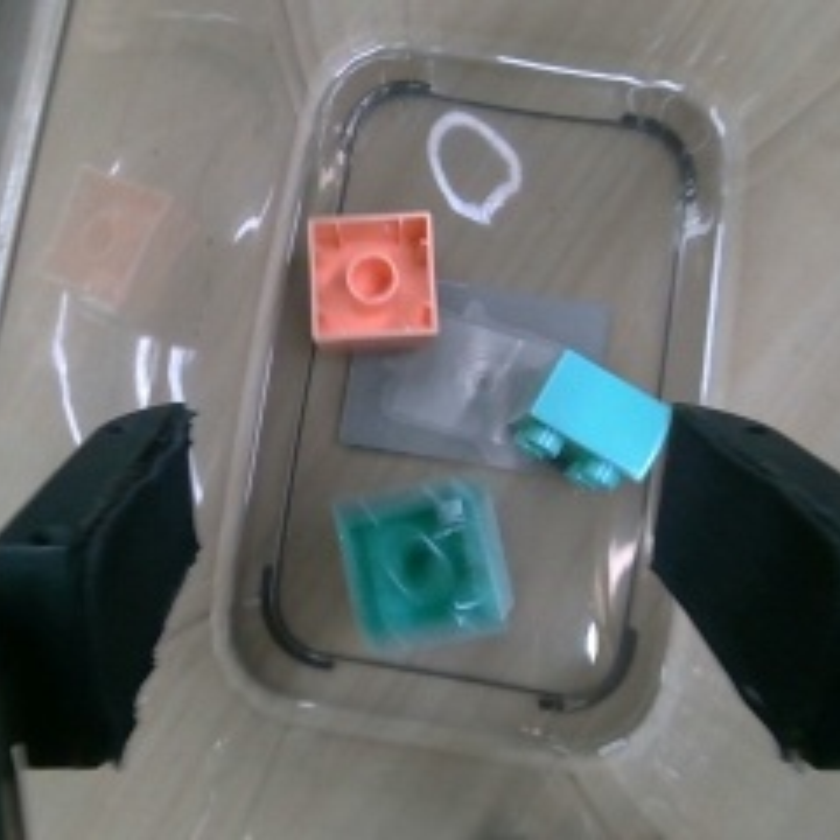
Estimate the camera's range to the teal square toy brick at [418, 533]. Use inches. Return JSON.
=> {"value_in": 7.4}
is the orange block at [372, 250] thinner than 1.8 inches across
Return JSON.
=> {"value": true}
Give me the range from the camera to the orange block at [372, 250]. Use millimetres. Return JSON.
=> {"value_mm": 199}
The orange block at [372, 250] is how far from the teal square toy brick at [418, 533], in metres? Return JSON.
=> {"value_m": 0.074}
